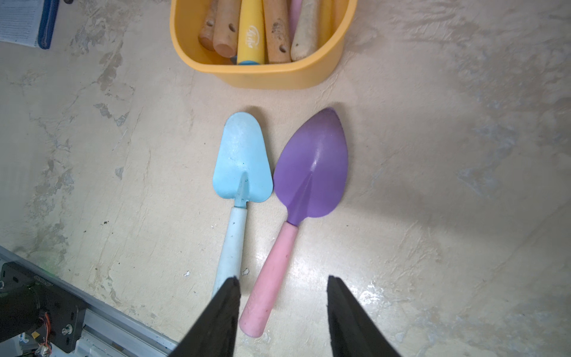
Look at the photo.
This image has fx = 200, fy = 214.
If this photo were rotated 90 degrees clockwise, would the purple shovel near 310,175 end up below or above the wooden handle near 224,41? below
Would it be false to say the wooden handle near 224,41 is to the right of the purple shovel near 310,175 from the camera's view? yes
